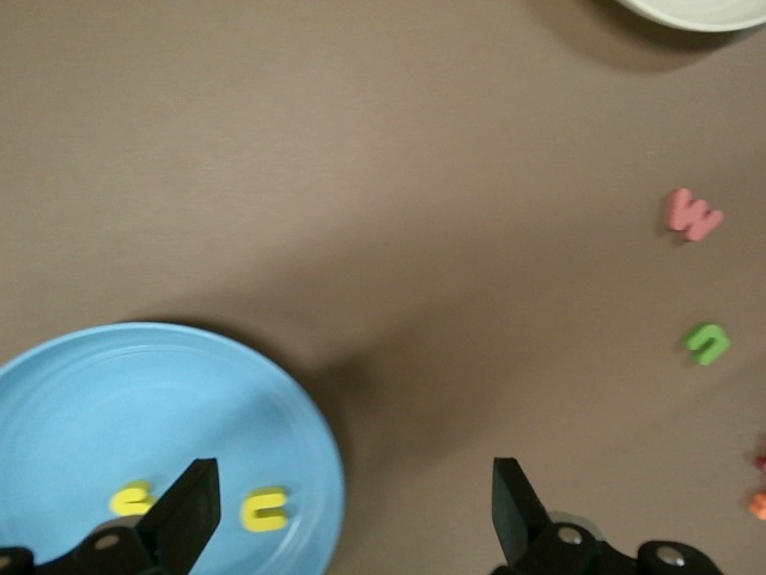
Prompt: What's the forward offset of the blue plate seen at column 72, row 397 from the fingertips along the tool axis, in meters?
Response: About 0.073 m

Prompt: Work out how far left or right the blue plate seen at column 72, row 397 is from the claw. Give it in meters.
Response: 0.152 m left

